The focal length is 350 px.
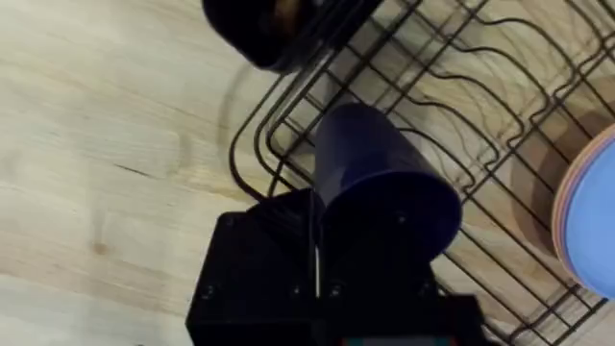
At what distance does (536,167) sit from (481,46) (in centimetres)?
12.8

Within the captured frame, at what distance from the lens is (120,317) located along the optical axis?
34.8 centimetres

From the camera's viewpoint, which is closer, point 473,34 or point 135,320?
point 473,34

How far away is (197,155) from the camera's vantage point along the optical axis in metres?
0.316

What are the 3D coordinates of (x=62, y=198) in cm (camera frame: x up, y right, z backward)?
(-2.8, -22.6, -31.8)

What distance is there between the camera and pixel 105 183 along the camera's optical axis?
1.040ft

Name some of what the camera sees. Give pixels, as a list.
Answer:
- navy-blue cup (385, 187)
- black wire rack (472, 66)

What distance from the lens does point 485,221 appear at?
0.346 m

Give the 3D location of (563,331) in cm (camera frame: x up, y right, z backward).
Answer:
(-17.7, 27.3, -38.0)

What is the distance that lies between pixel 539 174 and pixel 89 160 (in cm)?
41.6

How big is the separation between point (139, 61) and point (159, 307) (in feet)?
0.766

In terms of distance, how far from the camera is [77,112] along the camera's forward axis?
0.303 m

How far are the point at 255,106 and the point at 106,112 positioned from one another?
12.8cm

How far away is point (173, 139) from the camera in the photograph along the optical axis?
31.2 centimetres

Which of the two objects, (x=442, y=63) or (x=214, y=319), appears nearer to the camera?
(x=214, y=319)

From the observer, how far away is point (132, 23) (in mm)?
290

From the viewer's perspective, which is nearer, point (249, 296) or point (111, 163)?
point (249, 296)

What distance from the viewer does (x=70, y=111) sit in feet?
0.991
